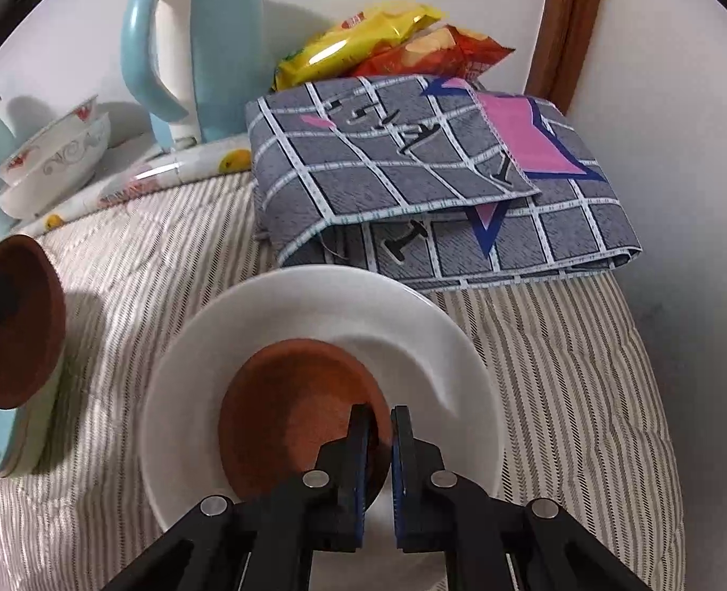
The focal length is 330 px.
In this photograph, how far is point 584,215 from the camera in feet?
0.597

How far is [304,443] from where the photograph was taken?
113 mm

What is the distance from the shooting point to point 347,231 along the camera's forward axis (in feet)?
0.618

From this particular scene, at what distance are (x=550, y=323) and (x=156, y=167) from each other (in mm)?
336

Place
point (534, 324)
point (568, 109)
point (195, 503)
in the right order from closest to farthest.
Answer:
1. point (195, 503)
2. point (534, 324)
3. point (568, 109)

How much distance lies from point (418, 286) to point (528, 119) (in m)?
0.169

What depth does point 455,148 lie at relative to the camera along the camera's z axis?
0.683ft

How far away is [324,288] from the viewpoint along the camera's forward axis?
12.5cm

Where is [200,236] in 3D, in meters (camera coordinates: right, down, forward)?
(-0.121, -0.046, 0.220)

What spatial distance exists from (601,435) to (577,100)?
435 millimetres

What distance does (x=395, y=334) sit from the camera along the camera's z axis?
0.123m

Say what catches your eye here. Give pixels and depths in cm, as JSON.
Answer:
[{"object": "white plate", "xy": [320, 310], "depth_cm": 12.8}]

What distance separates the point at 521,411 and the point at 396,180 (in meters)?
0.138

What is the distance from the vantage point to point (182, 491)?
3.28 inches

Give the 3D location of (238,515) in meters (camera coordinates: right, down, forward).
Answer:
(-0.031, 0.052, 0.062)

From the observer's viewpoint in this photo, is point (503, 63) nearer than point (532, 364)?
No

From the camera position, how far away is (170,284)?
0.643 feet

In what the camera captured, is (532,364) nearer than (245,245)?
Yes
